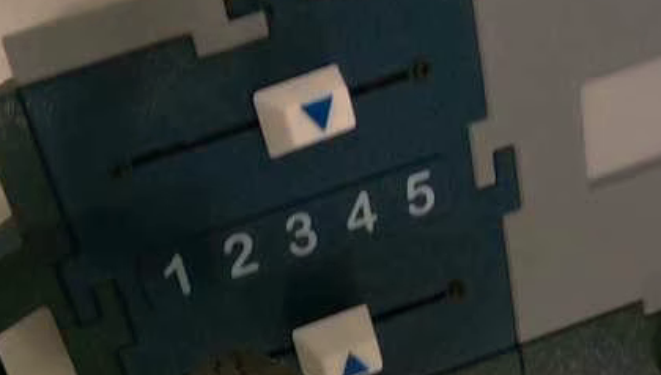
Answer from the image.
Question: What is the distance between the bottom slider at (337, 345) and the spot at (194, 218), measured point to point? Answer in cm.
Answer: 4.3 centimetres

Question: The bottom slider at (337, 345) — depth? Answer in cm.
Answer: 15.5 centimetres

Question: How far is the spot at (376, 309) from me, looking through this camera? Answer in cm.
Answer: 17.2 centimetres

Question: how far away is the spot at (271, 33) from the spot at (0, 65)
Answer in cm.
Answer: 10.8 centimetres

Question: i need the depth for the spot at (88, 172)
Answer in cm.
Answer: 14.0 centimetres

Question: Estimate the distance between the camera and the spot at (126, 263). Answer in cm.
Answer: 14.6 centimetres

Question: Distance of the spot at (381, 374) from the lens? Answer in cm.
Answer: 17.6 centimetres

